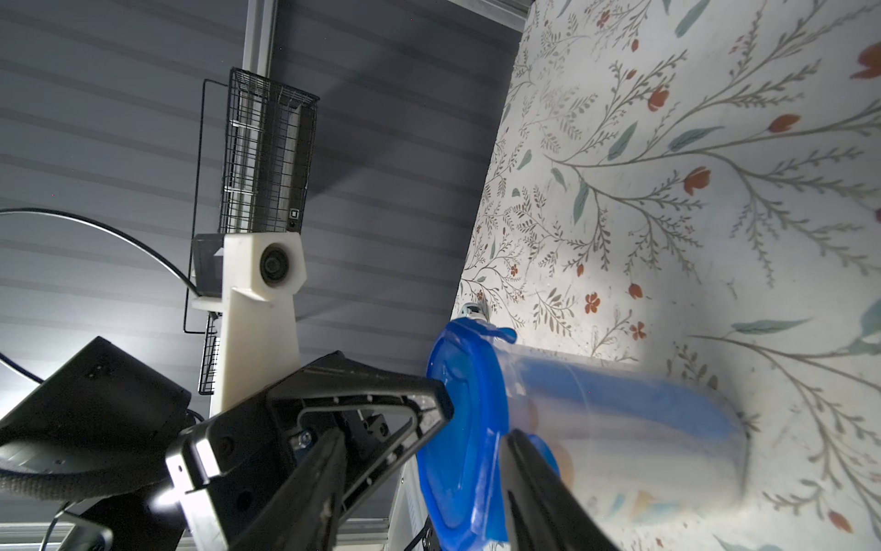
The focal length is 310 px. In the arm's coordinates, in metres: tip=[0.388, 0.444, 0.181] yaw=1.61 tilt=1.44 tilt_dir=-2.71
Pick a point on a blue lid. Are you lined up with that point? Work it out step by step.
Blue lid: pixel (460, 483)
Where the gripper would land if lowered vertically: (787, 482)
Gap right in the picture ≈ -0.030 m
Gap up in the picture ≈ -0.004 m
Picture right, in the arm's axes = (cos(yaw), sin(yaw)) = (cos(1.61), sin(1.61)) = (-0.039, 0.999)
Picture up, in the arm's axes = (-sin(yaw), cos(yaw)) = (-0.999, -0.039)
Move = gap right × picture right + gap up × picture up = -0.030 × (-0.039, 0.999) + (-0.004) × (-0.999, -0.039) = (0.005, -0.030) m
Target = tip + move = (0.388, 0.444) + (0.005, -0.030) = (0.393, 0.414) m
Distance to move = √(0.005² + (-0.030)²) = 0.030 m
Lined up (within 0.02 m)? 0.030 ≥ 0.02, so no
